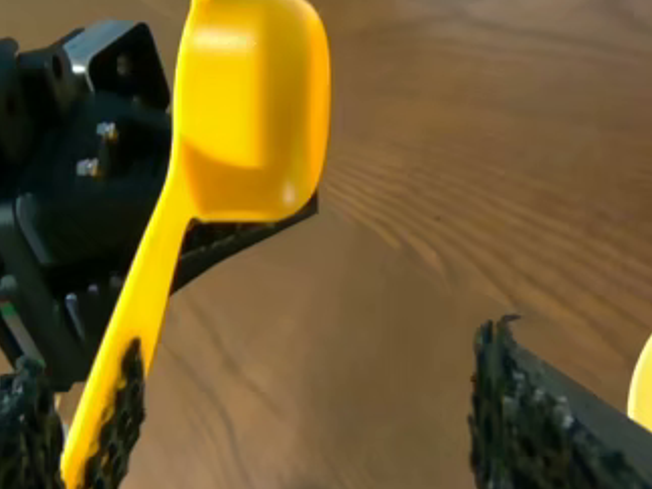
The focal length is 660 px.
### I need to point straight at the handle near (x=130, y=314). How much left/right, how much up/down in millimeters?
left 18mm, up 6mm

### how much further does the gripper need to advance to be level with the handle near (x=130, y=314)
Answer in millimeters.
15mm

